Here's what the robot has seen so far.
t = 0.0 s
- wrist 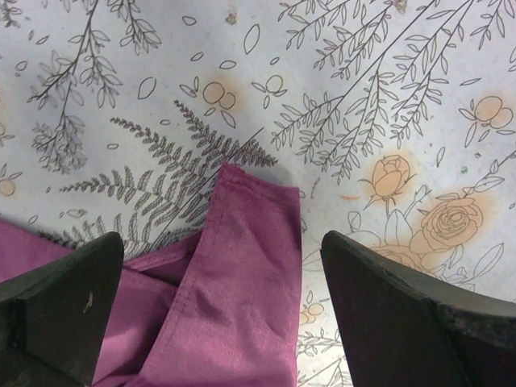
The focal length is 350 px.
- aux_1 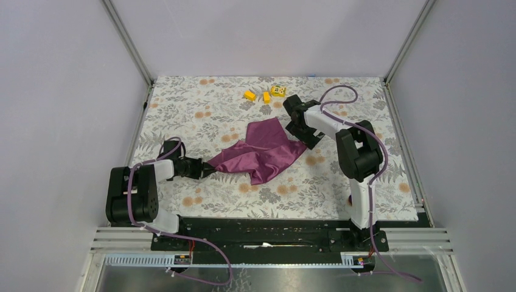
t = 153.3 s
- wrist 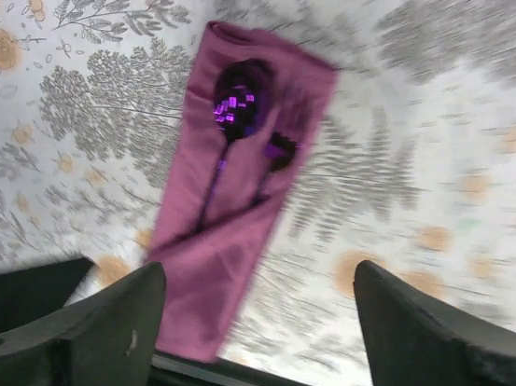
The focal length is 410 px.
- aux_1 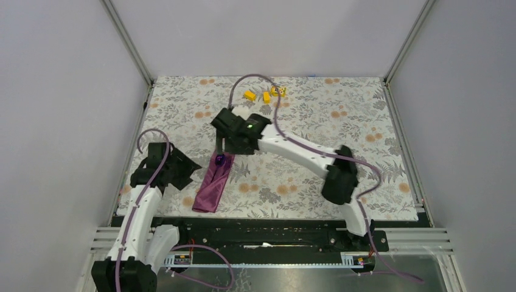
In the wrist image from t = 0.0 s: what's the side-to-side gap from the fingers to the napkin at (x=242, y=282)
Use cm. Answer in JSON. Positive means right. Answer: {"right_cm": 0.9}
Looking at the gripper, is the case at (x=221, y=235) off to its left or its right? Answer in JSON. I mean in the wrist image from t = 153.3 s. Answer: {"result": "left"}
